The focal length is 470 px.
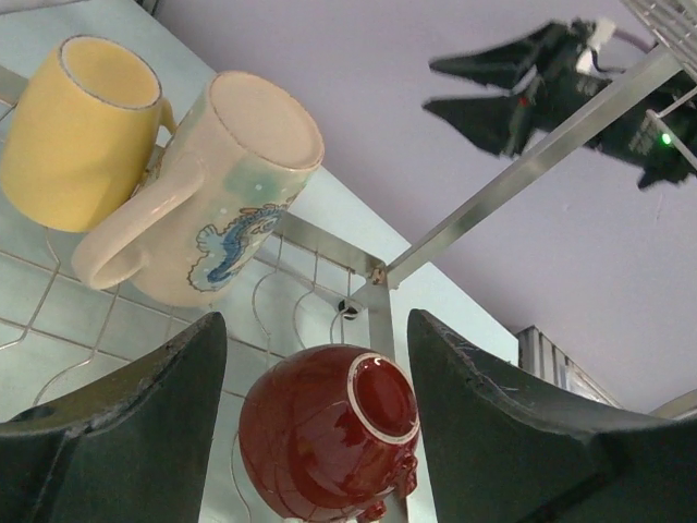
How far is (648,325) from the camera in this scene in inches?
27.18

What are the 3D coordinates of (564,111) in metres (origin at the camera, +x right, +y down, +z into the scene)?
(0.176, -0.123, 0.394)

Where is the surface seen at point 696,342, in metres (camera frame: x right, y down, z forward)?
(0.488, 0.114, 0.684)

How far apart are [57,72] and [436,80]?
45.1 centimetres

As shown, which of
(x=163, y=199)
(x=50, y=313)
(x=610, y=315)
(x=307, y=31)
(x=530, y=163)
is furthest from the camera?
(x=610, y=315)

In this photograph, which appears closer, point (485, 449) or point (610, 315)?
point (485, 449)

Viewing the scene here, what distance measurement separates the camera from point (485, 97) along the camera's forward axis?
430 mm

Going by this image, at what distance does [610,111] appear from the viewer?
0.32 meters

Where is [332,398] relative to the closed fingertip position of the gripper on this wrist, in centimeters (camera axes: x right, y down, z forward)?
(0.2, 6.0, 11.8)

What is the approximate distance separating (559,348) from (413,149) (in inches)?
15.51

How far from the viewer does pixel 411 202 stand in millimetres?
684

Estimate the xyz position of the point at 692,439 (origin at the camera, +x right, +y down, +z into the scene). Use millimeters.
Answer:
(29, 15, 41)

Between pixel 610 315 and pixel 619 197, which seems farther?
pixel 610 315

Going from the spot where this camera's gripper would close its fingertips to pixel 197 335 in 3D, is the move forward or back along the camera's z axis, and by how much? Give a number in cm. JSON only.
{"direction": "back", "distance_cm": 3.3}

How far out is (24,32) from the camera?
42.4cm

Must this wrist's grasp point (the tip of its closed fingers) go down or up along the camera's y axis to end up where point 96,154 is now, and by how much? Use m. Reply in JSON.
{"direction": "up", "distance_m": 0.078}

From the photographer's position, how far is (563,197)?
62.2 centimetres

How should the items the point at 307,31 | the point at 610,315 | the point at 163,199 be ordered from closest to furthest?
the point at 163,199 → the point at 307,31 → the point at 610,315

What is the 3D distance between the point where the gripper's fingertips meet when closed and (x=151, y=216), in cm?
14.1

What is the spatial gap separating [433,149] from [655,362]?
18.24 inches

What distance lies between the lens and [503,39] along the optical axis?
0.54m

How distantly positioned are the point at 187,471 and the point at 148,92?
235 mm

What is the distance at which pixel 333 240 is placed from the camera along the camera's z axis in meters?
0.45

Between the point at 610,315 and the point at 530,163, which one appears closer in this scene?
the point at 530,163

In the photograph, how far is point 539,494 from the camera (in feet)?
0.20

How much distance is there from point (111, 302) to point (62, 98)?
156 millimetres

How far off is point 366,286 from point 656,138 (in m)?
0.27
